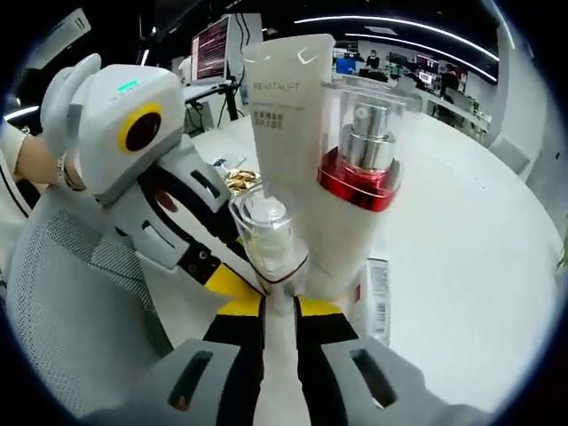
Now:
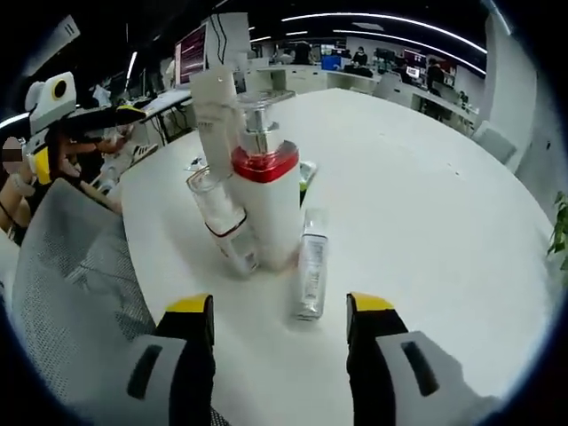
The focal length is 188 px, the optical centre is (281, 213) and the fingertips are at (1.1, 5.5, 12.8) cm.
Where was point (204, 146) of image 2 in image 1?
[259, 147]
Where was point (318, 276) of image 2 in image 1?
[384, 308]
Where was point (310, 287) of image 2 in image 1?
[377, 320]
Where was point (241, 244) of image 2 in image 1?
[294, 284]
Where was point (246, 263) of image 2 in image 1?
[292, 302]
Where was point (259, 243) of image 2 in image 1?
[316, 270]
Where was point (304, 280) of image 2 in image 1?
[371, 312]
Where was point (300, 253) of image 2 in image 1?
[362, 280]
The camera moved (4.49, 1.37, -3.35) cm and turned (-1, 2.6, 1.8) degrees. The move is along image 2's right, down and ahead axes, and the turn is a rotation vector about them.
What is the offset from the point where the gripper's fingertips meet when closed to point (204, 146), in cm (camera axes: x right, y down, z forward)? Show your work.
Match in image 1: (259, 147)
Lens distortion: too large to triangulate
Depth ≈ 14.7 cm
Right of the camera ≈ -6.7 cm
Down from the camera ≈ -5.8 cm
From the fingertips = (right, down, depth) − fingertips = (-6.7, -5.8, 14.7) − (1.1, 5.5, 12.8) = (-7.8, -11.3, 1.9) cm
Would the fingertips close on that exact spot? no
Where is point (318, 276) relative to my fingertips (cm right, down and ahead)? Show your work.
Match in image 1: (384, 308)
Lens distortion: too large to triangulate
Depth ≈ 15.5 cm
Right of the camera ≈ 3.2 cm
Down from the camera ≈ 5.5 cm
From the fingertips = (right, down, depth) − fingertips = (3.2, 5.5, 15.5) − (1.1, 5.5, 12.8) = (2.1, 0.0, 2.7) cm
Would the fingertips close on that exact spot? no
